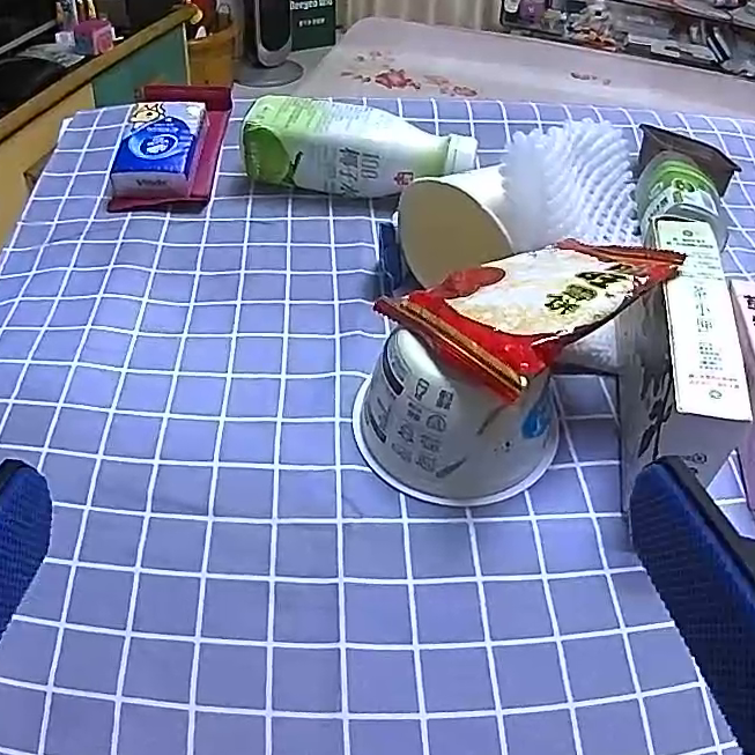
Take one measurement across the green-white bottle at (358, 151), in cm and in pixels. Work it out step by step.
Real size ~ 6.0 cm
Edges: (352, 198), (364, 106)
Apparent size = sqrt((364 - 352)**2 + (198 - 106)**2) = 93 px
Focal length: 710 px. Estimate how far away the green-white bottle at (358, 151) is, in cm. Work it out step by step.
Distance = focal length * real size / apparent size = 710 * 6.0 / 93 = 45.8 cm
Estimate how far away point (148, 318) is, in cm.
37.0
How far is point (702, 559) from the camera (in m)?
0.081
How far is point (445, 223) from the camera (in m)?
0.360
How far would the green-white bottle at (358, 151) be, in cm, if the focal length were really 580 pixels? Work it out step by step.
Distance = focal length * real size / apparent size = 580 * 6.0 / 93 = 37.4 cm
